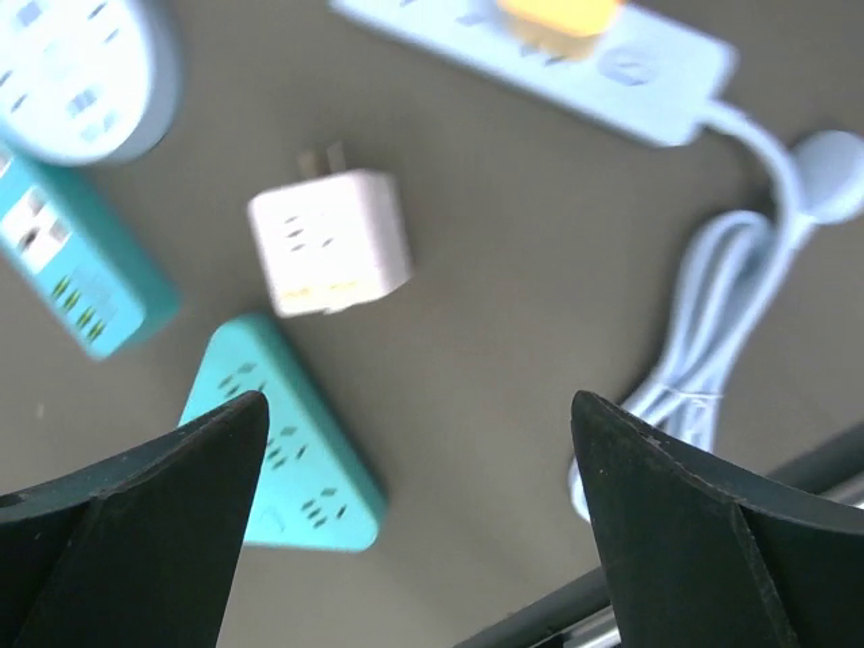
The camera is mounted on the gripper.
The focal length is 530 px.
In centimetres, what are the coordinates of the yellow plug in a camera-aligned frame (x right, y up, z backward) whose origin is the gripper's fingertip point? 5.2, 12.9, -4.0
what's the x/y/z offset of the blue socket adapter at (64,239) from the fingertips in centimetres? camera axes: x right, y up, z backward -20.3, 7.0, -14.5
